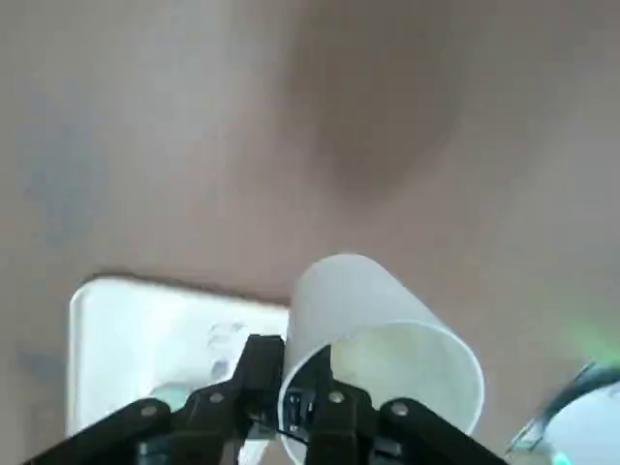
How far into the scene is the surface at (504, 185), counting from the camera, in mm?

316 mm

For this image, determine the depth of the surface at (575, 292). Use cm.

39.2 cm

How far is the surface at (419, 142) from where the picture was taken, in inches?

11.3 in

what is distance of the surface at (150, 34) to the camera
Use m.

0.233 m

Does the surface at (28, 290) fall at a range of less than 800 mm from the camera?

Yes

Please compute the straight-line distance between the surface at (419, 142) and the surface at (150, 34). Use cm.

20.0 cm

